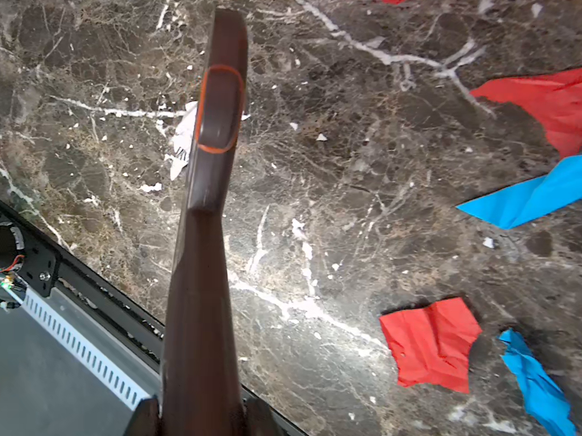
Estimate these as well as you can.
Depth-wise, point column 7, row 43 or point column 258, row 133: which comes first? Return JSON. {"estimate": "point column 258, row 133"}
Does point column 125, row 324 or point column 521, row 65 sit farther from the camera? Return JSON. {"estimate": "point column 125, row 324"}
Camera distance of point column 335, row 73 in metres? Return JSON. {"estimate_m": 0.349}
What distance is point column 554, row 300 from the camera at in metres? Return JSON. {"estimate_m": 0.325}
